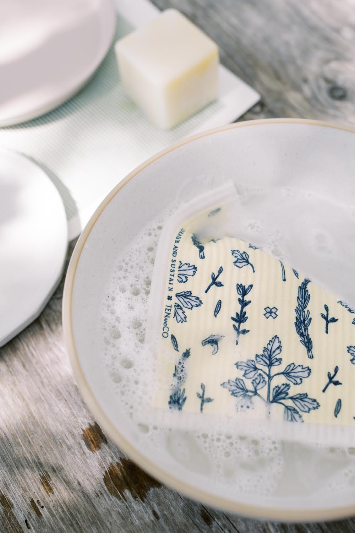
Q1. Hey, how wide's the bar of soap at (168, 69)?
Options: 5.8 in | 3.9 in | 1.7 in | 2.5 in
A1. 2.5 in

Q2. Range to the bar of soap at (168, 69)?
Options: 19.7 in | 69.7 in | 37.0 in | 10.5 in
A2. 19.7 in

